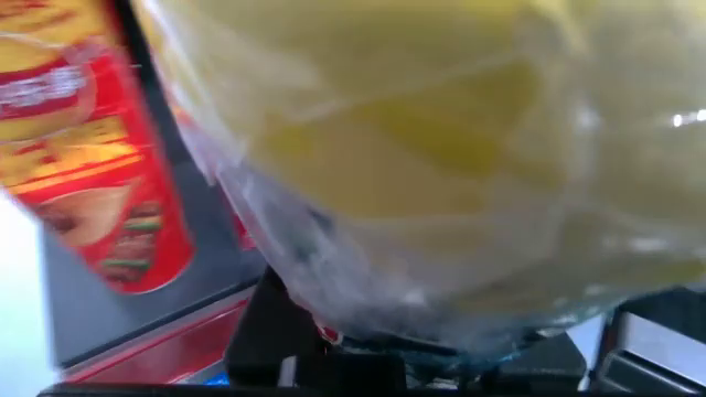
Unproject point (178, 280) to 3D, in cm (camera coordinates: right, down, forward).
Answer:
(-11.8, 5.3, 24.4)

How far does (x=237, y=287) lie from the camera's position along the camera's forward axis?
0.824 ft

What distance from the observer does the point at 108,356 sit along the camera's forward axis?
0.22 m

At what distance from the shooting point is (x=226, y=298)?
0.802 ft

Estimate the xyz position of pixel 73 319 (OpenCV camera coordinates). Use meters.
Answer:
(-0.179, 0.074, 0.228)

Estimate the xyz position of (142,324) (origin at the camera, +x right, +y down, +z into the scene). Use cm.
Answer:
(-13.3, 7.7, 22.7)

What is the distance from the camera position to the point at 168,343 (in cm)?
22.8

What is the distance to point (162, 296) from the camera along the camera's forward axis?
0.773ft

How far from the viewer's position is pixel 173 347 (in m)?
0.23

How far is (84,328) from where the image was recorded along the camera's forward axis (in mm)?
224

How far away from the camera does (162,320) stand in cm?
23.1

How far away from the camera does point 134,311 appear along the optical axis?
229mm
